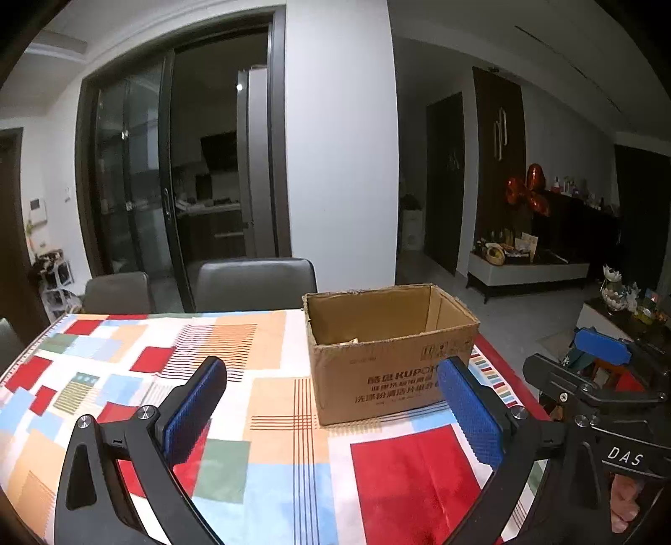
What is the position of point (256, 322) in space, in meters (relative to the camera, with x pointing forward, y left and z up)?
(0.623, 0.192, -0.093)

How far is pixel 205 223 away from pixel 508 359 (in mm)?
3513

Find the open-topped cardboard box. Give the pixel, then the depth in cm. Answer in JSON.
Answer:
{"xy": [389, 352], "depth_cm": 30.1}

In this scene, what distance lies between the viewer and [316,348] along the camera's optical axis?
0.938 ft

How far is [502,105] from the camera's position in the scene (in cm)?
168.0

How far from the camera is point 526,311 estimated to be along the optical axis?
1.926m

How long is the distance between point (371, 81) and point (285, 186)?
0.761m

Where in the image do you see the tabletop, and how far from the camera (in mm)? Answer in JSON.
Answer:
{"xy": [260, 452], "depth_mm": 299}

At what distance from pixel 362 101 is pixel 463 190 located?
5.781 feet

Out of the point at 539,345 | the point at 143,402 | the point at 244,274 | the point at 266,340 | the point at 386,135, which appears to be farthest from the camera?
the point at 539,345

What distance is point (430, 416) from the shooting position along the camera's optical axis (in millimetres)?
348

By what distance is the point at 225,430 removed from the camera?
330mm

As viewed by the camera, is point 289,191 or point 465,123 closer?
point 289,191

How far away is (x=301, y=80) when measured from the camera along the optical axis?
102.5 centimetres

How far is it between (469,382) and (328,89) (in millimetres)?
1435

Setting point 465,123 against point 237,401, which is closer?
point 237,401

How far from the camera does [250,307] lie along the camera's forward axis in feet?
2.374

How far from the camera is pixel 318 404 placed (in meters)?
0.324

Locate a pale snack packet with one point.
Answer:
(351, 342)

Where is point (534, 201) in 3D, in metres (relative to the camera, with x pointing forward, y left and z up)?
(1.821, -1.931, 0.798)
